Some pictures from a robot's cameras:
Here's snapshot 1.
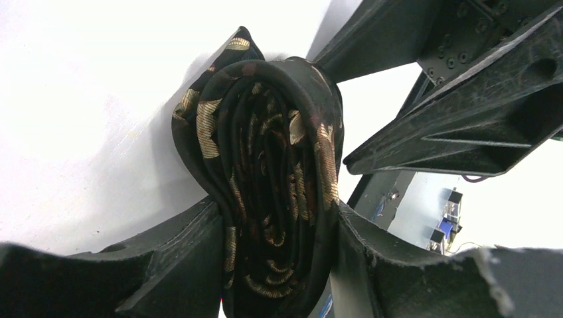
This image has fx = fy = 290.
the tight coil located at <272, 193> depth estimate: 12 cm
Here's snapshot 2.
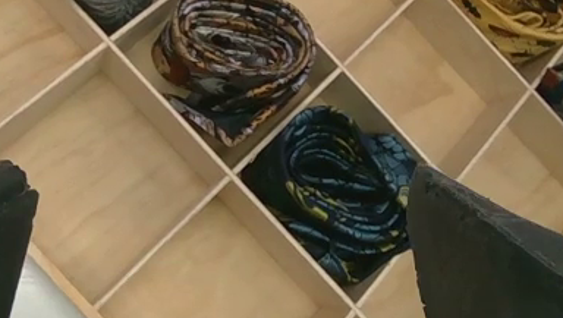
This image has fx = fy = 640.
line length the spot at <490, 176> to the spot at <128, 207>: 28 cm
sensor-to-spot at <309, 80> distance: 44 cm
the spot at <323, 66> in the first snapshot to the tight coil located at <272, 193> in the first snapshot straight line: 8 cm
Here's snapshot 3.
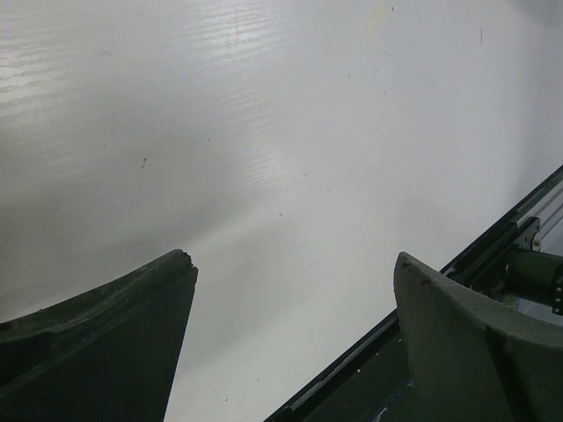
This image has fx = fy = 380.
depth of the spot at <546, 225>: 55 cm
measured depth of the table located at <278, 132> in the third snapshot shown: 24 cm
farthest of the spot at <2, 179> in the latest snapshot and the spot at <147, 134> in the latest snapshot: The spot at <147, 134> in the latest snapshot
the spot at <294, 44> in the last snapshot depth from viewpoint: 23 cm
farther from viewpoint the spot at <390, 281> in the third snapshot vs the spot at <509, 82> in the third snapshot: The spot at <509, 82> in the third snapshot
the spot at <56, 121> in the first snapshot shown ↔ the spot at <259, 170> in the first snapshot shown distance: 7 cm
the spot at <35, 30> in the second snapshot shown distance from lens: 39 cm
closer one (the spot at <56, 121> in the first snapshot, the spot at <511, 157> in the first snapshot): The spot at <56, 121> in the first snapshot
